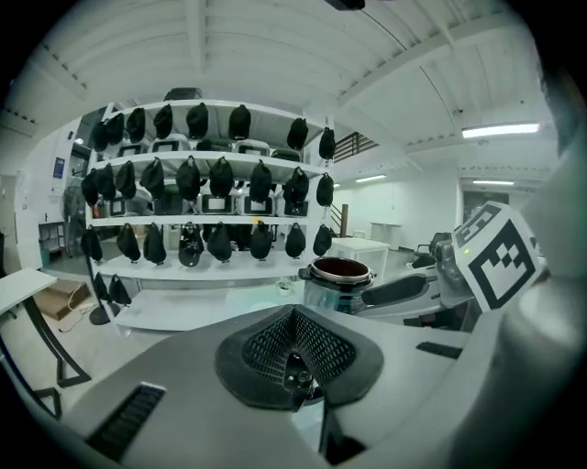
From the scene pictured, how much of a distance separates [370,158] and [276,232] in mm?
3726

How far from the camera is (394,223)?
3695 mm

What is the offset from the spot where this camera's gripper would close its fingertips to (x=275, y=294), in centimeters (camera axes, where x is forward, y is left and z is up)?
(54.9, 9.0, -23.6)

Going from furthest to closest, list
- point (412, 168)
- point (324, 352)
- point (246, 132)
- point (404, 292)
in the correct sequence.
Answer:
point (412, 168), point (246, 132), point (404, 292), point (324, 352)

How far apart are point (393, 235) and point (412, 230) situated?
23.19 inches

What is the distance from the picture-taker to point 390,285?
17.5cm

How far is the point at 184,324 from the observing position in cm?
85.2

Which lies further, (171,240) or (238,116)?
(171,240)

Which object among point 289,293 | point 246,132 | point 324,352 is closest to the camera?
point 324,352

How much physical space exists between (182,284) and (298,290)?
153.0cm

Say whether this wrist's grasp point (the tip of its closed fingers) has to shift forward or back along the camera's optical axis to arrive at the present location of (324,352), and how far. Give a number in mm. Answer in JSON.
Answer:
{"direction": "back", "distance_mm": 47}

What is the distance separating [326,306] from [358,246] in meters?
1.267

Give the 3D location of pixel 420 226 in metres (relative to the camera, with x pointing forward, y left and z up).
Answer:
(3.026, -3.542, 0.270)

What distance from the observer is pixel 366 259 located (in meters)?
2.891

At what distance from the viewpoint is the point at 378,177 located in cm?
388.6

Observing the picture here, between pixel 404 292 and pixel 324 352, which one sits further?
pixel 404 292

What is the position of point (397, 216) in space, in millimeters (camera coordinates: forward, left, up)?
(3611, -3204, 604)

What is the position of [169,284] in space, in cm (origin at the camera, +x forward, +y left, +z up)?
(129.8, 147.4, -57.8)

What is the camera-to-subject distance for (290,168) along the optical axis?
0.963m

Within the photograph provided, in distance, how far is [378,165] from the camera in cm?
360.9

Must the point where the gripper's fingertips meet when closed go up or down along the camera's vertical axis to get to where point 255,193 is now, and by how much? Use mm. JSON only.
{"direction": "up", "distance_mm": 334}

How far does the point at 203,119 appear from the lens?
63.1 centimetres

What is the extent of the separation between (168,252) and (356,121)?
313.5 cm

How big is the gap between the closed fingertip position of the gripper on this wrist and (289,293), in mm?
592

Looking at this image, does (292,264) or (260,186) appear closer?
(260,186)

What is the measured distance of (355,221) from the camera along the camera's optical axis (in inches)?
193.94

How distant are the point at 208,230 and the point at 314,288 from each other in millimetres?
1952
